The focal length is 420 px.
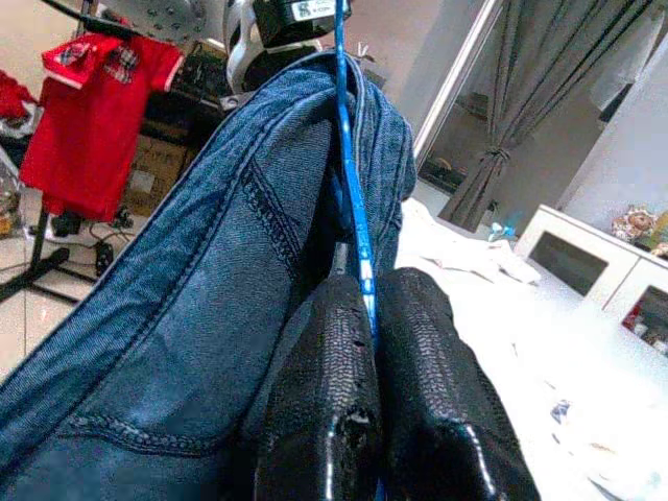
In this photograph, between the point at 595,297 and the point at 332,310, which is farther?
the point at 595,297

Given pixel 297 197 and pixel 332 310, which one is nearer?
pixel 332 310

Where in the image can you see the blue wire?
(350, 157)

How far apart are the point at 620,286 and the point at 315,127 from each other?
1172 millimetres

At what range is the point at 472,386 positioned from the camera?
60 mm

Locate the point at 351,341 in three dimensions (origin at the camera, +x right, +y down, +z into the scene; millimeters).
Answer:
(3, 15, 65)

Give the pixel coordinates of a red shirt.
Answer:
(94, 115)

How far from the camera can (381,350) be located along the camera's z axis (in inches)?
2.84

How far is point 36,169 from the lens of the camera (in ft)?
3.40

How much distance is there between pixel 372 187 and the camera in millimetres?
155

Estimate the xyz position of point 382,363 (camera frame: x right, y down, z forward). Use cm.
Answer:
(0.8, 1.9, 7.0)

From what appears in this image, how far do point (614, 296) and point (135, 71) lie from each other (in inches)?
52.93

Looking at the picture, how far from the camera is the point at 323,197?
0.16 meters

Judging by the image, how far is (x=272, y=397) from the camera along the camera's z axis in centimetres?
6.4

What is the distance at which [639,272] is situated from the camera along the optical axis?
1.04 meters

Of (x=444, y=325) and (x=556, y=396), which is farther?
(x=556, y=396)

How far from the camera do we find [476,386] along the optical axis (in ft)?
0.20

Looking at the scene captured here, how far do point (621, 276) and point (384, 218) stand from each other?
1155mm

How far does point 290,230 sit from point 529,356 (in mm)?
462
